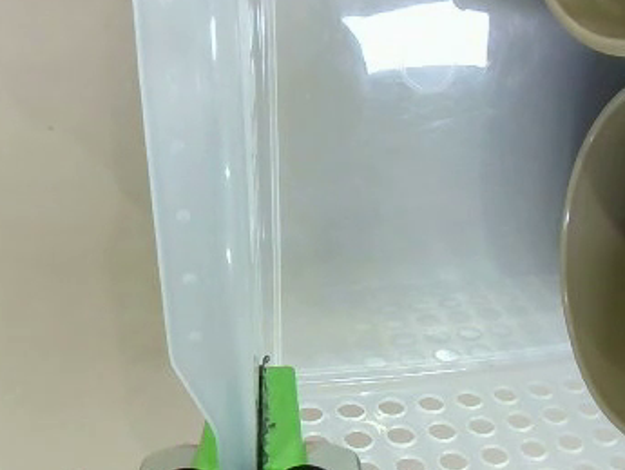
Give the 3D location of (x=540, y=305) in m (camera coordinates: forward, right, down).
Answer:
(0.214, 0.078, 0.024)

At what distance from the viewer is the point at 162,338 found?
0.202 metres

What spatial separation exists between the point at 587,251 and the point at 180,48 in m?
0.137

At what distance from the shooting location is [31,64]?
6.42 inches

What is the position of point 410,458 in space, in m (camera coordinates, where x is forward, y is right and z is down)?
(0.183, 0.029, 0.064)

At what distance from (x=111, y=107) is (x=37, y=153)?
0.026m

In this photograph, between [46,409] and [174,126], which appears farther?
[46,409]

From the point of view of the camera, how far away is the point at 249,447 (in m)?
0.109

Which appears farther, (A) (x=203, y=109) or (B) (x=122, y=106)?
(B) (x=122, y=106)

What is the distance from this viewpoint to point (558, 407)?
0.200 metres

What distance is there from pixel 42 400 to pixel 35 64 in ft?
0.385

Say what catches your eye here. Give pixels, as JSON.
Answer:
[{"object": "thin basket wall", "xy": [216, 133]}]

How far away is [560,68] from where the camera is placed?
0.602ft

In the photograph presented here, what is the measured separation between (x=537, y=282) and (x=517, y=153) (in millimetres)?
46

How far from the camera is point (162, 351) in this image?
8.06 inches

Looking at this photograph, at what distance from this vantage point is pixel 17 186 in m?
0.178

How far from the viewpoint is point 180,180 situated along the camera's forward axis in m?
0.090

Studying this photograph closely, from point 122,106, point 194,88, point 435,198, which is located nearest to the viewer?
point 194,88
